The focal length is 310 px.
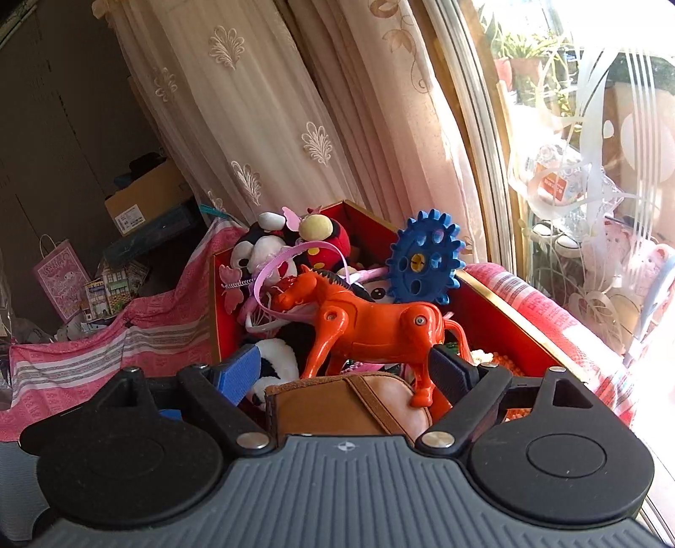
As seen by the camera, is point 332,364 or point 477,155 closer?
point 332,364

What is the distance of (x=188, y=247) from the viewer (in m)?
0.799

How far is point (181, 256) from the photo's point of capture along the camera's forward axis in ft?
2.675

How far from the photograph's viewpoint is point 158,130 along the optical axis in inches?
23.28

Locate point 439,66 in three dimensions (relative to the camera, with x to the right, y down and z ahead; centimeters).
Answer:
(23.7, -52.6, 65.7)

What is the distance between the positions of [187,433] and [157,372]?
2.626 ft

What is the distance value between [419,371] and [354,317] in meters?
0.062

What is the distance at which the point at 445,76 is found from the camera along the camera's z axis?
0.673 m

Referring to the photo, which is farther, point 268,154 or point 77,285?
point 77,285

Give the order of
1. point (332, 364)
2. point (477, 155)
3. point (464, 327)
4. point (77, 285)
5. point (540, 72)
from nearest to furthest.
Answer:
1. point (332, 364)
2. point (464, 327)
3. point (540, 72)
4. point (477, 155)
5. point (77, 285)

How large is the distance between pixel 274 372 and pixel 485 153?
791mm

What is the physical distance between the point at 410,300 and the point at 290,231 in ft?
0.578

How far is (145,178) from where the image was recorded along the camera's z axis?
66.0 centimetres

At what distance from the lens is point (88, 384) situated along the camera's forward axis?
601mm

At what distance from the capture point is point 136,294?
35.52 inches

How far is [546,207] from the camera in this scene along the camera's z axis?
2.190ft

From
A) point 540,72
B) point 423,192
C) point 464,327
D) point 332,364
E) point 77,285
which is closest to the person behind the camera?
point 332,364

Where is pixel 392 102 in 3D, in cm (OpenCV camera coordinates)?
(9.5, -35.6, 58.6)

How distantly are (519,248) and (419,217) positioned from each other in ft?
2.470

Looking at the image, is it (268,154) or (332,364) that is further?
(268,154)

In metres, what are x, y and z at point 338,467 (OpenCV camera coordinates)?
(-0.001, 0.035, 0.050)

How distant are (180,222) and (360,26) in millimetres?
613

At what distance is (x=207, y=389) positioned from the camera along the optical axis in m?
0.075
